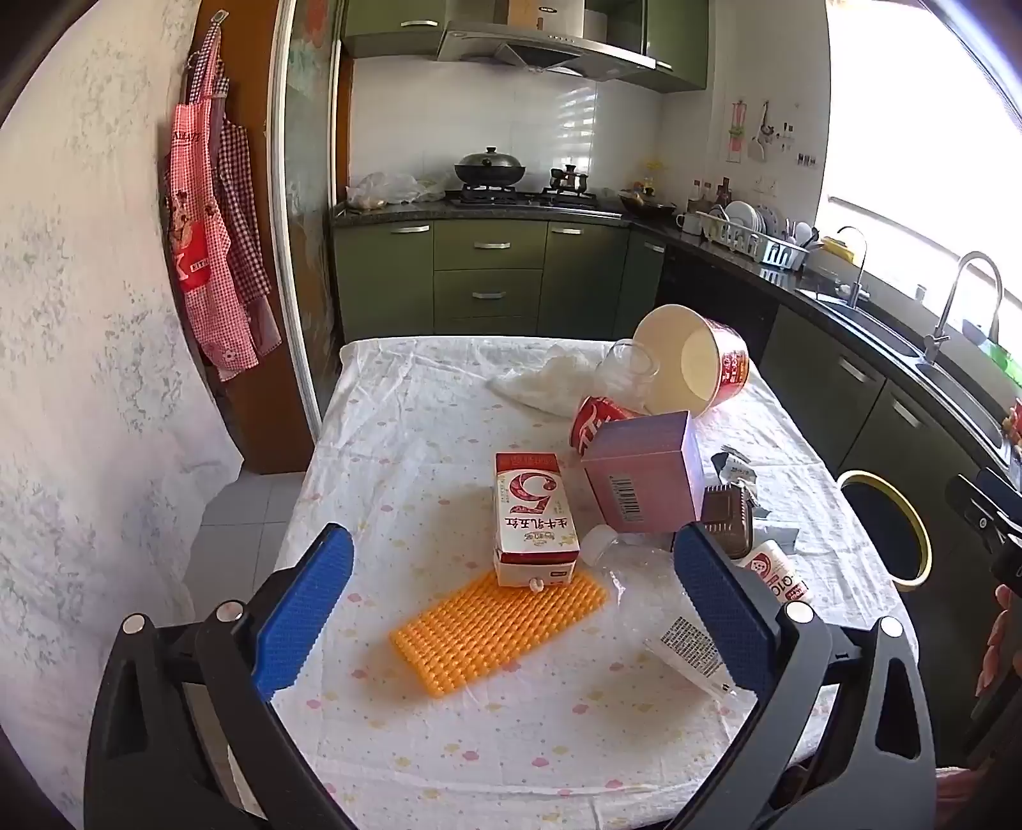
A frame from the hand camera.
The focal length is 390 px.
From this view, does the milk carton at column 533, row 518 appear wider than 3.7 in? Answer: No
So if the lilac box at column 644, row 472 were to go to where the milk carton at column 533, row 518 is, what's that move in the camera's left/right, up/down and forward/back? No need to be exact. Answer: 3 in left; 1 in down; 0 in forward
